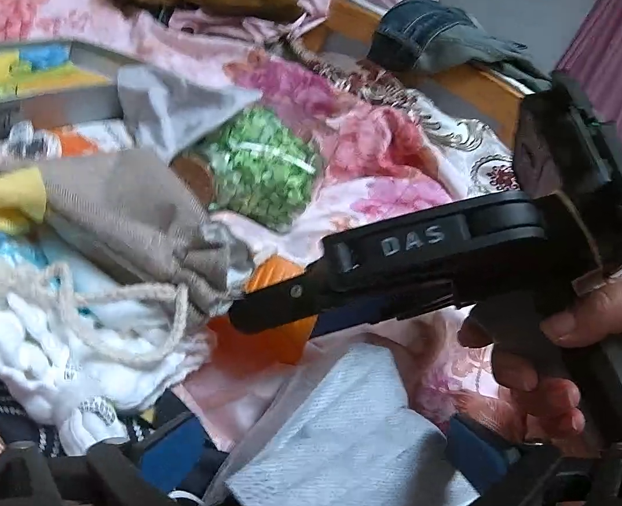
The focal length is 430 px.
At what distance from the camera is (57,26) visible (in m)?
0.499

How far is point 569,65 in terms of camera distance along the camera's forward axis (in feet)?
7.212

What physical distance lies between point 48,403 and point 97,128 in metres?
0.255

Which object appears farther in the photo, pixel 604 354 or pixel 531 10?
pixel 531 10

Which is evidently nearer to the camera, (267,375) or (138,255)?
(138,255)

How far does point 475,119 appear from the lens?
0.589 metres

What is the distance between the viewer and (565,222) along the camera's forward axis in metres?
0.154

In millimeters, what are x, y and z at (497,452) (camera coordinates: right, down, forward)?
(51, 53, 101)

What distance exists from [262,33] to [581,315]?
1.994ft

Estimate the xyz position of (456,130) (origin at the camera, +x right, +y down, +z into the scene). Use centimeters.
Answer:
(18.2, -16.1, 51.7)

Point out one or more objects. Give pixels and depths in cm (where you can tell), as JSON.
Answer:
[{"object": "pale grey face mask", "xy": [350, 455]}, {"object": "white knitted cloth", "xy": [48, 350], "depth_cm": 12.9}, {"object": "cup", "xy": [263, 339]}, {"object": "wooden bed rail", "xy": [489, 84], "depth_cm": 56.5}]

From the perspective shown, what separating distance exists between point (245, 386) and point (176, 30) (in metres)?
0.614

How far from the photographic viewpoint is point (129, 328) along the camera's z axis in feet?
0.518

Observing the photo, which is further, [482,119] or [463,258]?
[482,119]

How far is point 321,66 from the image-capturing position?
1.816 ft

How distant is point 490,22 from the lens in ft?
8.006

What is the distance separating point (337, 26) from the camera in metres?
0.678

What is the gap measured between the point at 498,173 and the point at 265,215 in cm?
31.1
